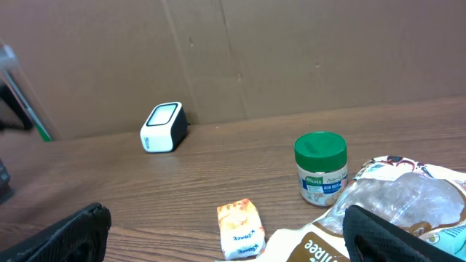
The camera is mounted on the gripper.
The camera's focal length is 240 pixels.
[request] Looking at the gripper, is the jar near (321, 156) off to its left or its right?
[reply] Right
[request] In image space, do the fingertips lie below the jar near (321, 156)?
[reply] Yes
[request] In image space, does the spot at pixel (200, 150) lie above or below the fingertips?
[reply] Above
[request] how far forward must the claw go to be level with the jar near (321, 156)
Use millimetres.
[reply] Approximately 178mm
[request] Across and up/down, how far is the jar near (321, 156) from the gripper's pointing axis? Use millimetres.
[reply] Right by 110mm; down by 79mm
